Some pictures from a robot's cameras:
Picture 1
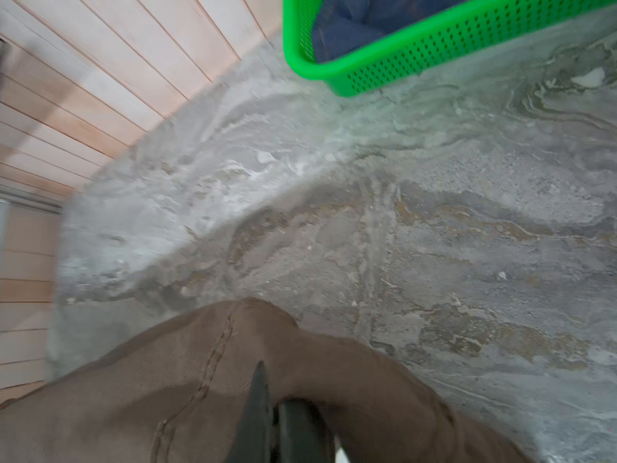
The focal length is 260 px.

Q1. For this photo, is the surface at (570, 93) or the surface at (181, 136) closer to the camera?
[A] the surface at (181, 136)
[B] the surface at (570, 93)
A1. B

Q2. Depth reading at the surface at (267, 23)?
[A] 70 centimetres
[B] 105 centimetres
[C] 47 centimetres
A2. C

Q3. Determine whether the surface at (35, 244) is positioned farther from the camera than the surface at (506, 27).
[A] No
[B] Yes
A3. B

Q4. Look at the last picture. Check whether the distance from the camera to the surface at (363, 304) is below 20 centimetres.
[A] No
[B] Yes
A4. A

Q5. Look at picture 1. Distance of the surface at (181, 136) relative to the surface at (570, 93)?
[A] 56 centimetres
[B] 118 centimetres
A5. A

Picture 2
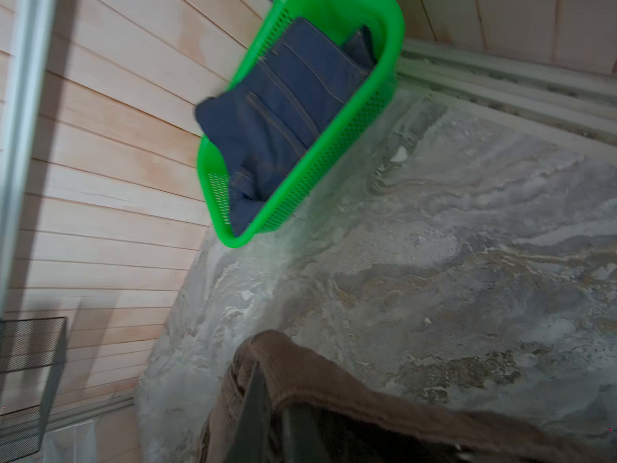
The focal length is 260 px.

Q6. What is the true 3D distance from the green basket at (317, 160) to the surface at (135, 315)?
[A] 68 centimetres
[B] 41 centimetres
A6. A

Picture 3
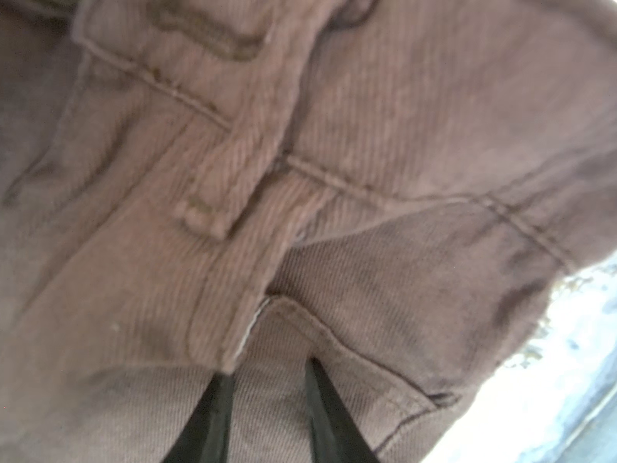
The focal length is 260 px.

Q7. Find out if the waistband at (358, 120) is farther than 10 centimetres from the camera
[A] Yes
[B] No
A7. B

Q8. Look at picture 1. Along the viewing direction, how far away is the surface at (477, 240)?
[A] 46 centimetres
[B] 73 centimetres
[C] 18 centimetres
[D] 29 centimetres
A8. D

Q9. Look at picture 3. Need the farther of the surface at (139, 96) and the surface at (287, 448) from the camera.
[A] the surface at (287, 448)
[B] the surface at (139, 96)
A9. A

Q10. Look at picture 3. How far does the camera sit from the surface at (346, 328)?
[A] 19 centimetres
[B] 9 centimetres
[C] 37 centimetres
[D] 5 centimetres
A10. B

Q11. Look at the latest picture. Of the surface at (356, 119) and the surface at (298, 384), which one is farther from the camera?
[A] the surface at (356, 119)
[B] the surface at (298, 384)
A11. B

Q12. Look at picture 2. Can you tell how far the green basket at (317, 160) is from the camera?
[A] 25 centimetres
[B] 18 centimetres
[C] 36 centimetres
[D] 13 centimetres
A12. C

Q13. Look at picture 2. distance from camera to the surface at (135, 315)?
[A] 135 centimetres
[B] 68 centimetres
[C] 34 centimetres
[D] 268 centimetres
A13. B

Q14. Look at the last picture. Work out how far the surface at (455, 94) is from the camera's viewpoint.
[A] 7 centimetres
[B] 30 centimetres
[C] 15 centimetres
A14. A

